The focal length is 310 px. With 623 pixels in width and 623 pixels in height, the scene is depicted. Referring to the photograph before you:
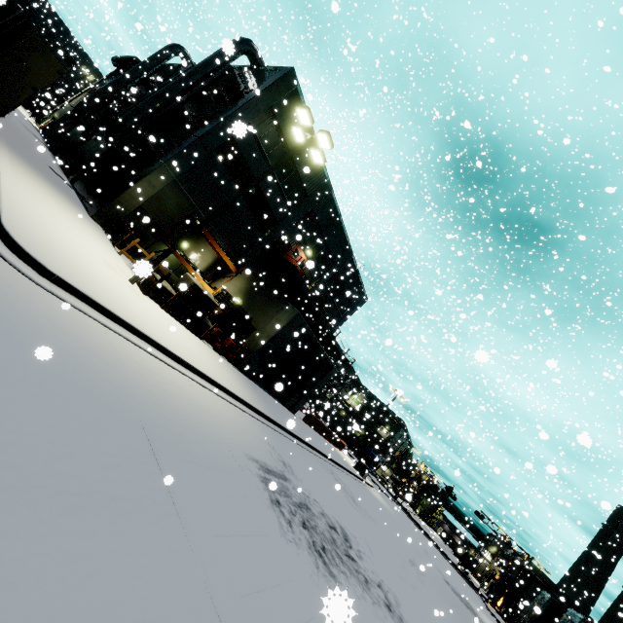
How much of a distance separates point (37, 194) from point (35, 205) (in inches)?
79.7

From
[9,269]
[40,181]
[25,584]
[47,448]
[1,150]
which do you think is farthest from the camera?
[40,181]

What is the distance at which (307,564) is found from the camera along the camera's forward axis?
629cm

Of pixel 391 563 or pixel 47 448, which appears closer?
pixel 47 448

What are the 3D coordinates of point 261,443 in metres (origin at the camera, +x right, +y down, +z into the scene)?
(-1.72, 4.52, 10.66)

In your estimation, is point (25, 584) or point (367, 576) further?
point (367, 576)

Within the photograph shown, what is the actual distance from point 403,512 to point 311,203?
51.9 metres

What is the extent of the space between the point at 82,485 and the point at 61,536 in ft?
2.12

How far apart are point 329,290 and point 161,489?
2943 cm

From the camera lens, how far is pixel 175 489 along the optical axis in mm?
4562

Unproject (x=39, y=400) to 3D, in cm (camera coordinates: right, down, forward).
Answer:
(-323, 106, 370)

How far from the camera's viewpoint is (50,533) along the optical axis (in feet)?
8.62

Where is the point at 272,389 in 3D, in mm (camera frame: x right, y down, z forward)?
(-2790, 5546, 22047)

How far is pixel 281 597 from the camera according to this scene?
4.69 m

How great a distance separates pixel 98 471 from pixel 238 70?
2859 centimetres

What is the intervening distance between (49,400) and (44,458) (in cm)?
96

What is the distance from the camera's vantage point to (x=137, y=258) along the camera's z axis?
19203mm

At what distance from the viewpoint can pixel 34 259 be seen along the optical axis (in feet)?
20.2

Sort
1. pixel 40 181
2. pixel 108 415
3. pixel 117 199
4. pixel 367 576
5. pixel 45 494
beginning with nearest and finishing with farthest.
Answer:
1. pixel 45 494
2. pixel 108 415
3. pixel 367 576
4. pixel 40 181
5. pixel 117 199

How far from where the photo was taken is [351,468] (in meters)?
30.3

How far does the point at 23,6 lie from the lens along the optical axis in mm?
51750

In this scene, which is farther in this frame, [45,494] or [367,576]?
[367,576]

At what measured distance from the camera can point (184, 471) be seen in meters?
5.13
